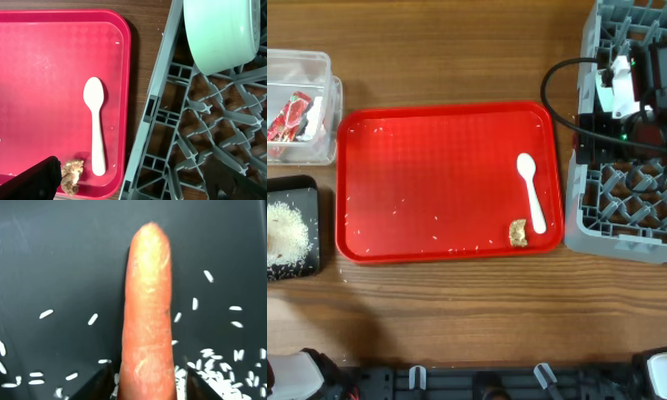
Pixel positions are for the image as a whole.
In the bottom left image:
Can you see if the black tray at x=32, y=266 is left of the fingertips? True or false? true
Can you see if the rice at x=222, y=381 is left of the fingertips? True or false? false
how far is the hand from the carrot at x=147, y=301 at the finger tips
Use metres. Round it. 0.04 metres.
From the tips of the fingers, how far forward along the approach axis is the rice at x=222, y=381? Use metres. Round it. Close to 0.02 metres.
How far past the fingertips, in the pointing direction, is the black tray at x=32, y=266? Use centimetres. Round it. The black tray at x=32, y=266 is 2 centimetres ahead.
